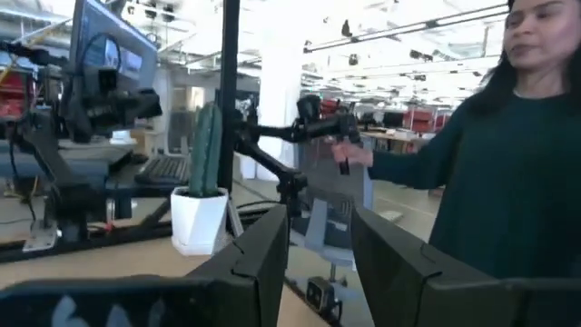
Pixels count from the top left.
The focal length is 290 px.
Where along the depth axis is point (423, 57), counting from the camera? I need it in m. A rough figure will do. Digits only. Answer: 5.2
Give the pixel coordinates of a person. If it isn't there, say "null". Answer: (496, 173)
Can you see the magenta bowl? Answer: no
